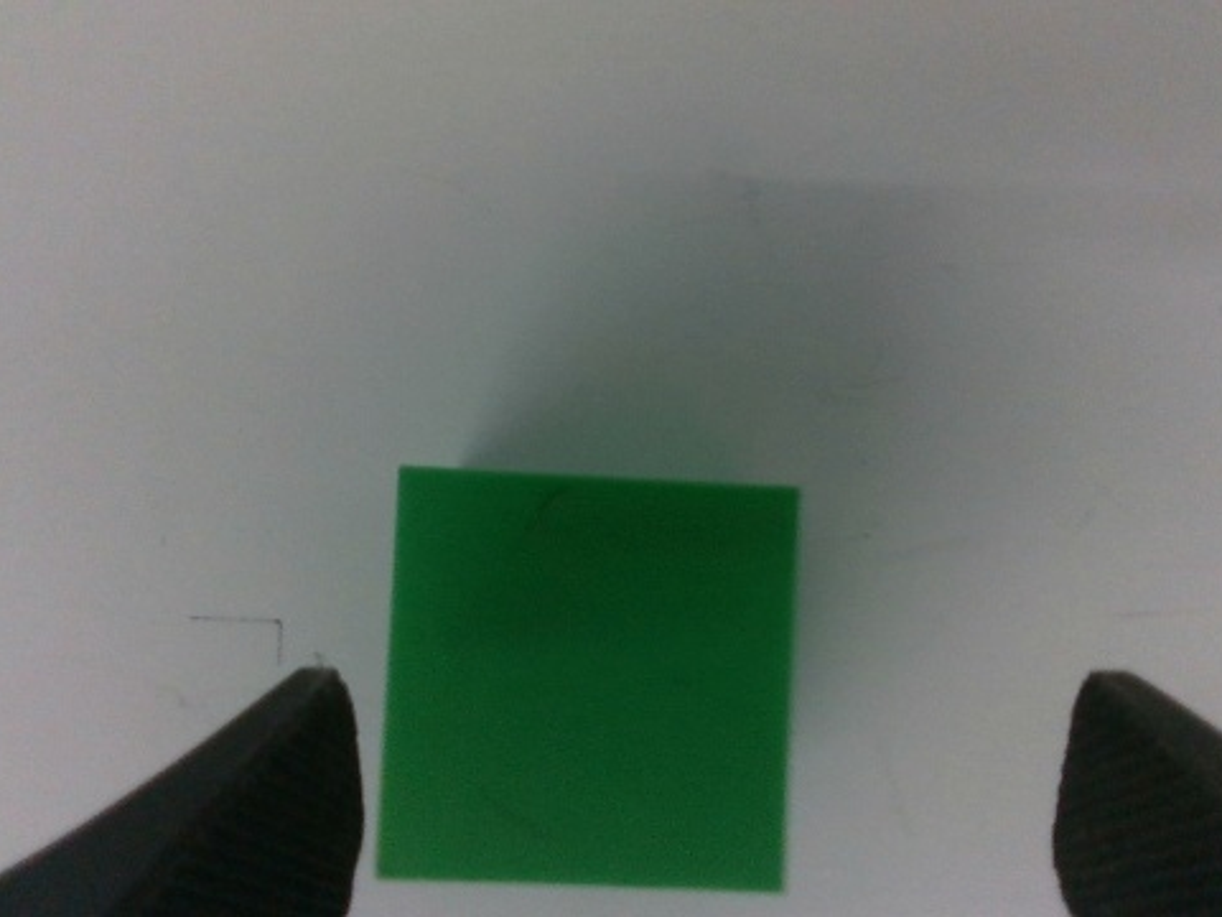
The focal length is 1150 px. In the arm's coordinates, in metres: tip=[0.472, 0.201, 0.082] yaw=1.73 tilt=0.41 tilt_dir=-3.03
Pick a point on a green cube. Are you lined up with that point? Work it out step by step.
Green cube: pixel (589, 709)
Going straight down, the gripper lands at: (693, 721)
Gap right in the image ≈ -0.013 m
Gap up in the image ≈ 0.001 m
Image right, in the arm's axes = (cos(yaw), sin(yaw)) = (cos(1.73), sin(1.73)) = (-0.159, 0.987)
Image up, in the arm's axes = (-sin(yaw), cos(yaw)) = (-0.987, -0.159)
Move = gap right * image right + gap up * image up = -0.013 * (-0.159, 0.987) + 0.001 * (-0.987, -0.159) = (0.001, -0.013) m
Goal = tip + move = (0.472, 0.201) + (0.001, -0.013) = (0.473, 0.188) m
Length of the move = sqrt(0.001^2 + (-0.013)^2) = 0.013 m
Lined up (within 0.02 m)? 0.013 < 0.02, so yes
